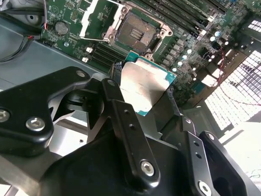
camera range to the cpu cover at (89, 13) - 21.3 centimeters.
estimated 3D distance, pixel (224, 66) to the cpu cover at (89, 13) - 23.9 centimeters.
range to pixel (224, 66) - 29.6 centimeters.
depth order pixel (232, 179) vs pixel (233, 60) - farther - Pixel (233, 60).
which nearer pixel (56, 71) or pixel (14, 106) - Pixel (14, 106).
